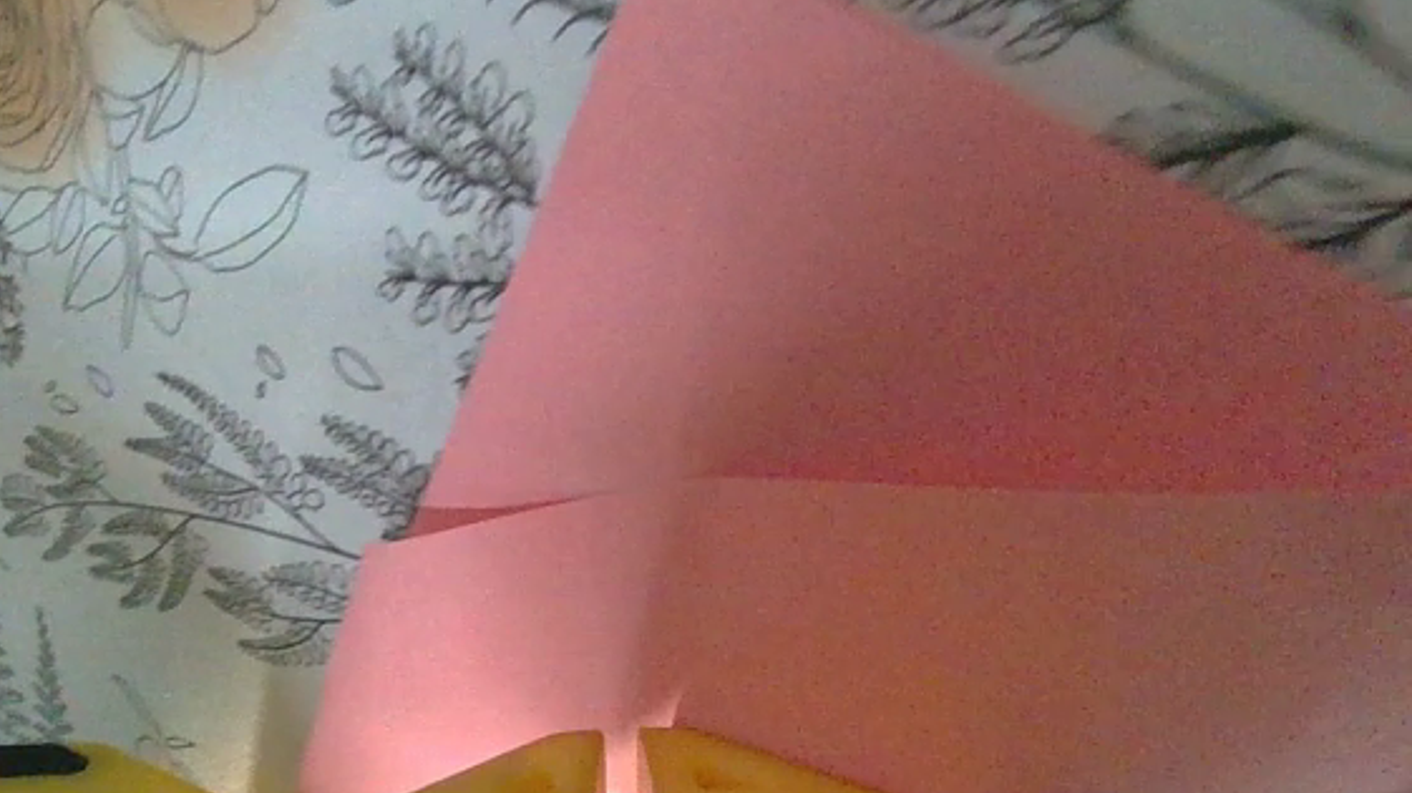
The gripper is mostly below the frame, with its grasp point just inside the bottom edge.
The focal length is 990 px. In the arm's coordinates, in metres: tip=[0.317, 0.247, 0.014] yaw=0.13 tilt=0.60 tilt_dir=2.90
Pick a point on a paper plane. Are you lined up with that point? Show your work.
Paper plane: at (935, 431)
Spot straight below the gripper: (626, 776)
Error right in the image ≈ 0.027 m
Error up in the image ≈ 0.038 m
Image right, in the arm's axes = (cos(yaw), sin(yaw)) = (cos(0.13), sin(0.13)) = (0.992, 0.130)
Image up, in the arm's axes = (-sin(yaw), cos(yaw)) = (-0.130, 0.992)
Move = error right * image right + error up * image up = 0.027 * (0.992, 0.130) + 0.038 * (-0.130, 0.992) = (0.022, 0.041) m
Target = tip + move = (0.317, 0.247) + (0.022, 0.041) = (0.339, 0.288) m
Distance to move = sqrt(0.022^2 + 0.041^2) = 0.047 m
Lined up (within 0.02 m)? 0.047 >= 0.02, so no
